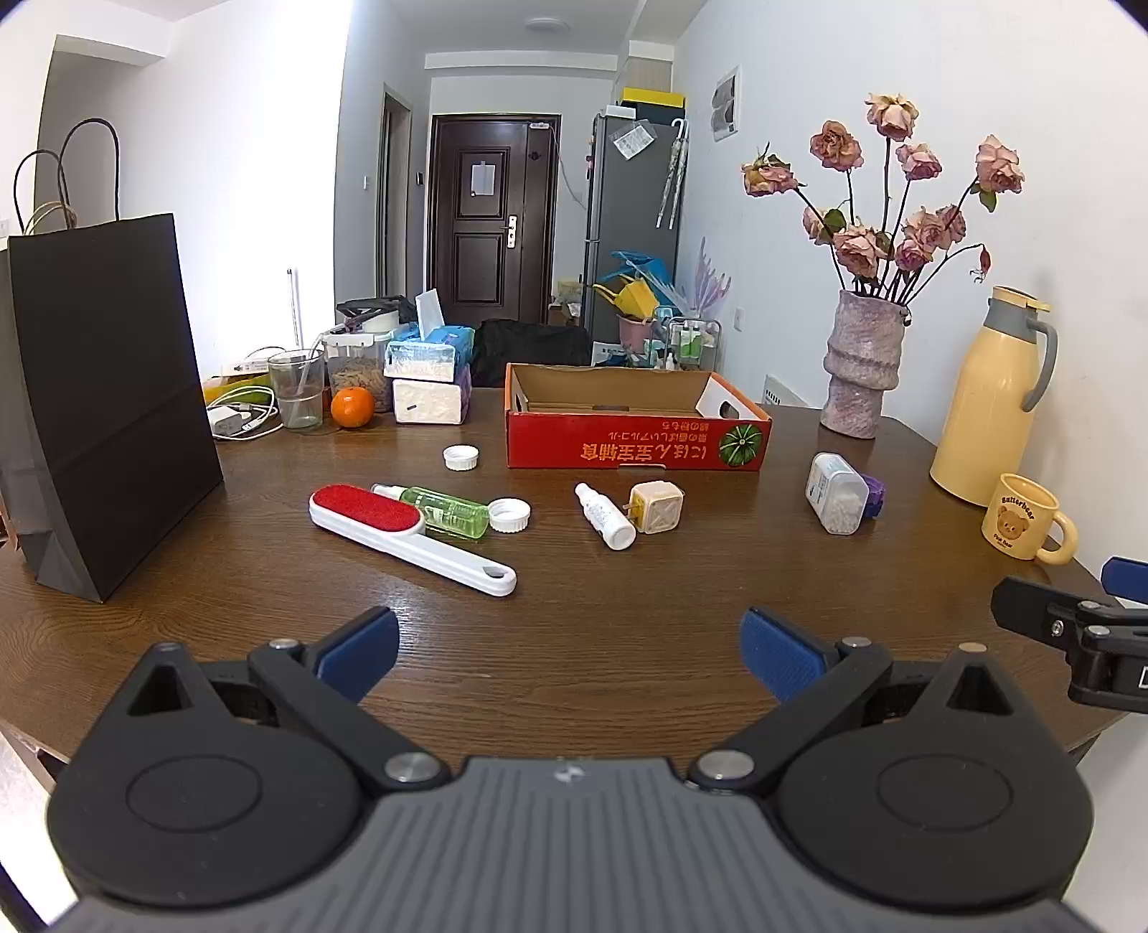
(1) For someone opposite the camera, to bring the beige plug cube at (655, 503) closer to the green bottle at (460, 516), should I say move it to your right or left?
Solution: right
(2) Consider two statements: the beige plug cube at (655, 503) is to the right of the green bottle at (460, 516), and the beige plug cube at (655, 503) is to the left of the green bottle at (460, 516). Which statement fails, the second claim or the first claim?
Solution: the second claim
